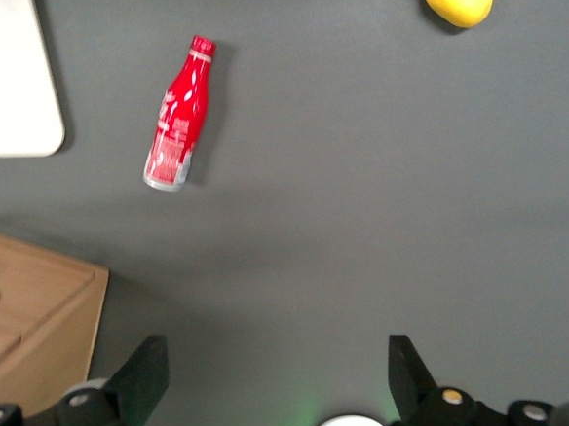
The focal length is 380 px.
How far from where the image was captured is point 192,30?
1.502 feet

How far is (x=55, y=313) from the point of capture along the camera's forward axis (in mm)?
461

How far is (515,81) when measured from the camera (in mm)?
459

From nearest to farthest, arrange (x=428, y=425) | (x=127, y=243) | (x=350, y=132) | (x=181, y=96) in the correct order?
(x=428, y=425) < (x=181, y=96) < (x=350, y=132) < (x=127, y=243)

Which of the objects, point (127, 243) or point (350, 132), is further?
point (127, 243)

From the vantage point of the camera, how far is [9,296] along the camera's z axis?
1.509 feet

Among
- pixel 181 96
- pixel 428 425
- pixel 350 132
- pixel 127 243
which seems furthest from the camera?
pixel 127 243

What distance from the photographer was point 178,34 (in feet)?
1.51

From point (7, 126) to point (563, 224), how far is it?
773 millimetres

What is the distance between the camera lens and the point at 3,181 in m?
0.53

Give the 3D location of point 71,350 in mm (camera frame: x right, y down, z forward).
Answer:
(-292, 189, 521)

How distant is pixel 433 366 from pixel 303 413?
0.777ft

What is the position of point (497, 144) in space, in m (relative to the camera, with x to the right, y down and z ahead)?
(0.282, -0.091, 0.485)

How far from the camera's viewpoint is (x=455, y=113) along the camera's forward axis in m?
0.47

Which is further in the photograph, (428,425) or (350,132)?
(350,132)

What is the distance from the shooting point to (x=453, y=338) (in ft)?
1.93

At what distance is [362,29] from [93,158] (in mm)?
388

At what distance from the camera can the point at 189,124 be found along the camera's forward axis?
0.45 metres

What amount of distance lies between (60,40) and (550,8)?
23.31 inches

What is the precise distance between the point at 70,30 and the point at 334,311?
51.9cm

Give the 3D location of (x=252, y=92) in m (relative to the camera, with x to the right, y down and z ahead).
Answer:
(-0.040, -0.153, 0.478)

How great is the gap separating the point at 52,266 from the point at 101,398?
51.5cm

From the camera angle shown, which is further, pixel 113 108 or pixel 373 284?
pixel 373 284
